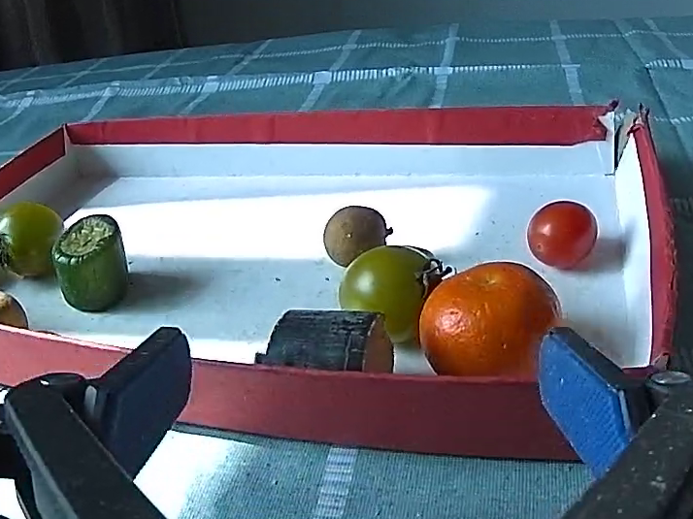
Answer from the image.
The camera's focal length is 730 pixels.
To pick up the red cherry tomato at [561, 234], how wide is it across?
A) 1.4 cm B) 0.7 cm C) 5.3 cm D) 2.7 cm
D) 2.7 cm
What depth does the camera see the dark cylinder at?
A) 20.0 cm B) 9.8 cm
A) 20.0 cm
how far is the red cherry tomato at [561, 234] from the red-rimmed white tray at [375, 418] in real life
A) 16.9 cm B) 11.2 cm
B) 11.2 cm
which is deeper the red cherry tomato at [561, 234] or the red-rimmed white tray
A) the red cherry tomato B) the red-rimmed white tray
A) the red cherry tomato
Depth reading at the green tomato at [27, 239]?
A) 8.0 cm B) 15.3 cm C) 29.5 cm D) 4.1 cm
C) 29.5 cm
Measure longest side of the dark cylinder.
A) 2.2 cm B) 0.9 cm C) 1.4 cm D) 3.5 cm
D) 3.5 cm
